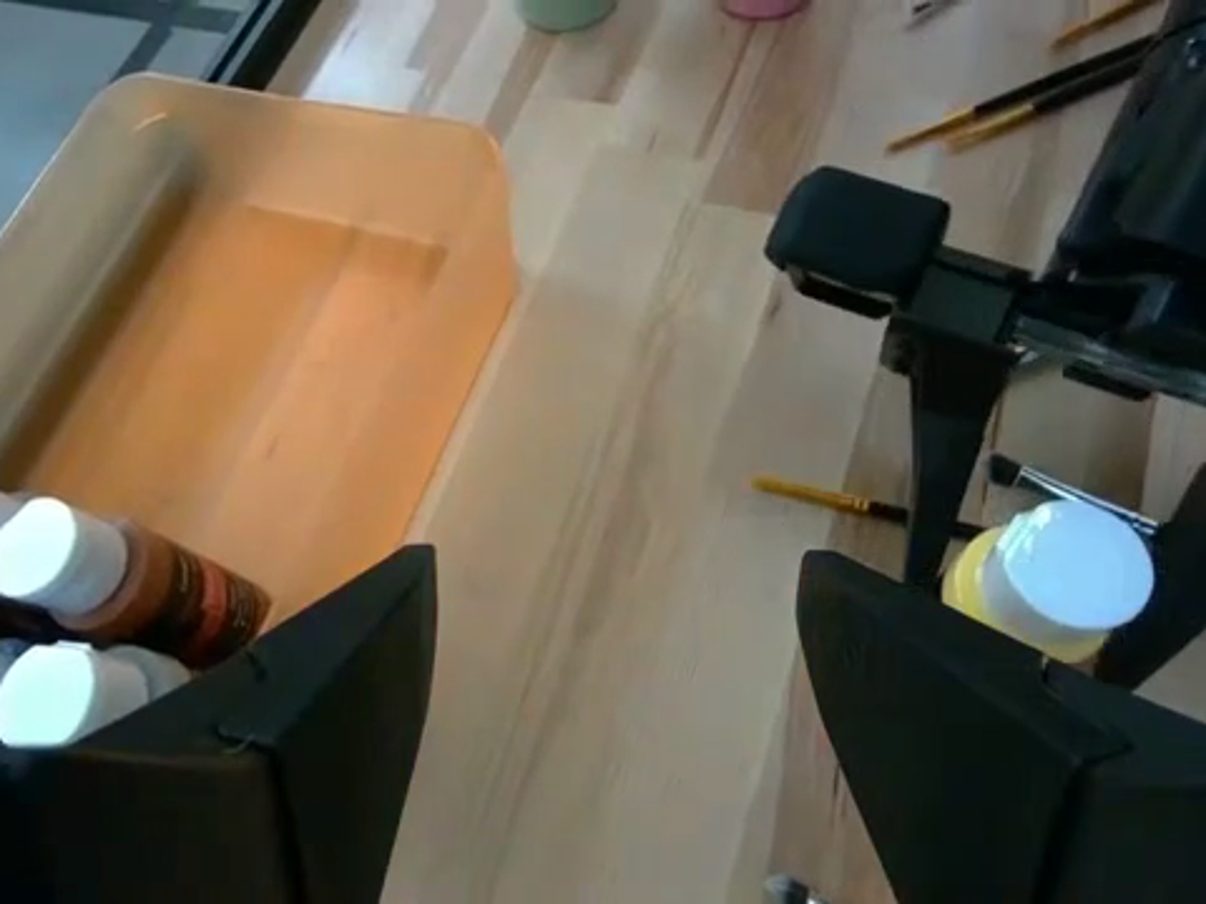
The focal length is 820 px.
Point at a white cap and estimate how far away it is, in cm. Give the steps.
Position in the image: (56, 553)
Edges: (35, 604), (78, 514)
Apparent span = sqrt((78 - 35)**2 + (604 - 514)**2) = 100 px
Actual span ~ 2.5 cm
Depth = focal length * actual span / apparent span = 820 * 2.5 / 100 = 20.5 cm
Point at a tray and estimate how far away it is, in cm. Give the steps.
Position in the image: (197, 362)
Edges: (5, 227), (457, 410)
Apparent span = sqrt((457 - 5)**2 + (410 - 227)**2) = 488 px
Actual span ~ 19.4 cm
Depth = focal length * actual span / apparent span = 820 * 19.4 / 488 = 32.6 cm
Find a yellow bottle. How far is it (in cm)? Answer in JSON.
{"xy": [1051, 578], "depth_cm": 16.1}
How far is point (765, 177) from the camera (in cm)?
33.5
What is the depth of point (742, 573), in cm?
27.2
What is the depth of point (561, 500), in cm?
29.5
